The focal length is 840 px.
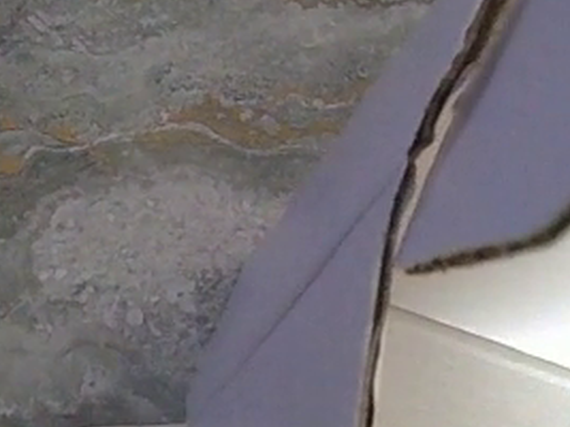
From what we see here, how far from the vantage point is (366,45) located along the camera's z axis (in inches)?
9.76

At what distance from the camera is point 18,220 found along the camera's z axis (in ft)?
0.61

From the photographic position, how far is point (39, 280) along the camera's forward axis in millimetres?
183

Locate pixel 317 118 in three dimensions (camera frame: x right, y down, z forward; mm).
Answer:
(9, -26, 231)

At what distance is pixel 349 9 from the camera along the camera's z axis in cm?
25.0

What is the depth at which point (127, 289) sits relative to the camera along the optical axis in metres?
0.19

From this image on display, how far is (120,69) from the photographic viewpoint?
21.0cm

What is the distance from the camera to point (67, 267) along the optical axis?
18.6 centimetres

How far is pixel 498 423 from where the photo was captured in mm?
201

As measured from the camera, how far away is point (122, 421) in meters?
0.18
